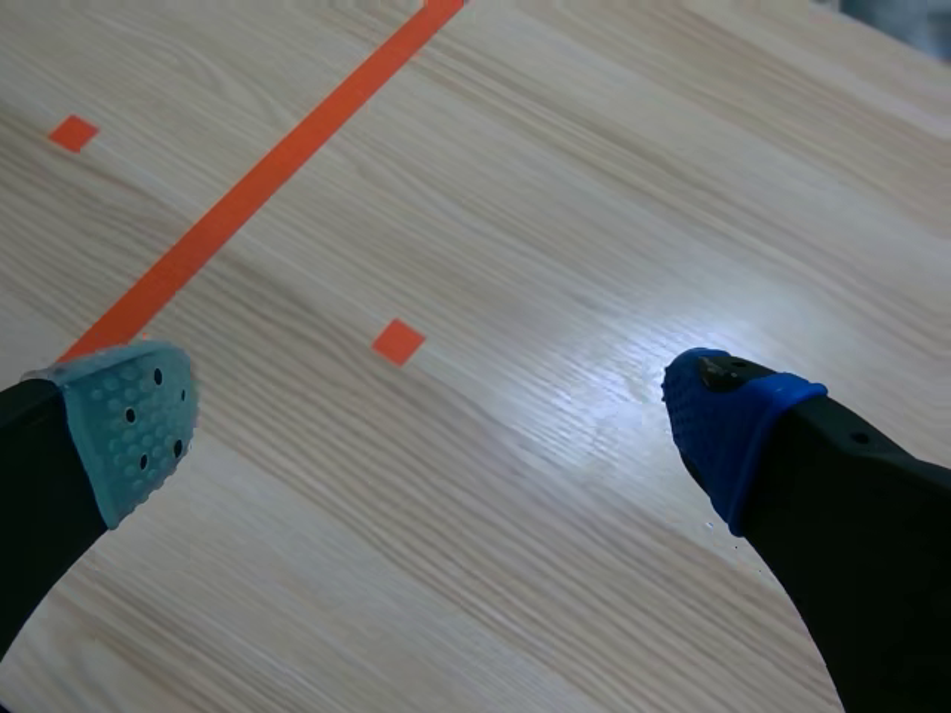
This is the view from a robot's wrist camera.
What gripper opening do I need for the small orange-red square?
About 0.021 m.
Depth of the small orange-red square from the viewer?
About 0.298 m.
